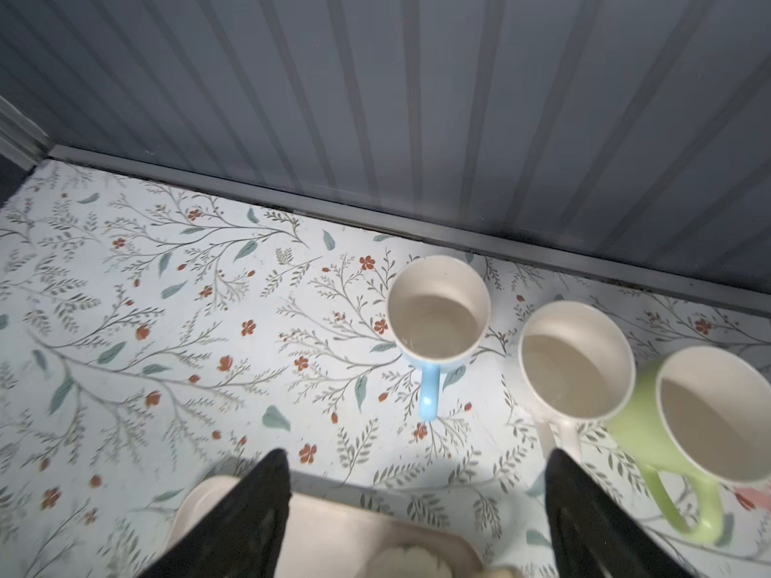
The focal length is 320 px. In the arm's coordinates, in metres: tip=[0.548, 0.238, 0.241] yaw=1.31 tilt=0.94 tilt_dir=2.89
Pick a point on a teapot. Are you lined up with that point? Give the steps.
Teapot: at (409, 556)
Going straight down, the gripper lands at: (426, 466)
Error right in the picture: about -0.012 m
Error up in the picture: about -0.054 m
Picture right, in the arm's axes = (cos(yaw), sin(yaw)) = (cos(1.31), sin(1.31)) = (0.258, 0.966)
Picture up, in the arm's axes = (-sin(yaw), cos(yaw)) = (-0.966, 0.258)
Move = error right * picture right + error up * picture up = -0.012 * (0.258, 0.966) + (-0.054) * (-0.966, 0.258) = (0.049, -0.026) m
New position = tip + move = (0.548, 0.238) + (0.049, -0.026) = (0.597, 0.212) m
Distance to move = sqrt(0.049^2 + (-0.026)^2) = 0.055 m
Lined up (within 0.02 m)? 0.055 >= 0.02, so no
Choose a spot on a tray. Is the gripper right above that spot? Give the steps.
Tray: at (324, 530)
Going straight down, the gripper lands at: (426, 466)
Error right in the picture: about -0.086 m
Error up in the picture: about -0.046 m
Picture right, in the arm's axes = (cos(yaw), sin(yaw)) = (cos(1.31), sin(1.31)) = (0.258, 0.966)
Picture up, in the arm's axes = (-sin(yaw), cos(yaw)) = (-0.966, 0.258)
Move = error right * picture right + error up * picture up = -0.086 * (0.258, 0.966) + (-0.046) * (-0.966, 0.258) = (0.022, -0.095) m
New position = tip + move = (0.548, 0.238) + (0.022, -0.095) = (0.570, 0.143) m
Distance to move = sqrt(0.022^2 + (-0.095)^2) = 0.098 m
Lined up (within 0.02 m)? 0.098 >= 0.02, so no
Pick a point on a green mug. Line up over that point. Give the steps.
Green mug: at (632, 416)
Going straight down, the gripper lands at: (426, 466)
Error right in the picture: about 0.159 m
Error up in the picture: about 0.033 m
Picture right, in the arm's axes = (cos(yaw), sin(yaw)) = (cos(1.31), sin(1.31)) = (0.258, 0.966)
Picture up, in the arm's axes = (-sin(yaw), cos(yaw)) = (-0.966, 0.258)
Move = error right * picture right + error up * picture up = 0.159 * (0.258, 0.966) + 0.033 * (-0.966, 0.258) = (0.009, 0.162) m
New position = tip + move = (0.548, 0.238) + (0.009, 0.162) = (0.557, 0.400) m
Distance to move = sqrt(0.009^2 + 0.162^2) = 0.162 m
Lined up to begin with (within 0.02 m)? 0.162 >= 0.02, so no
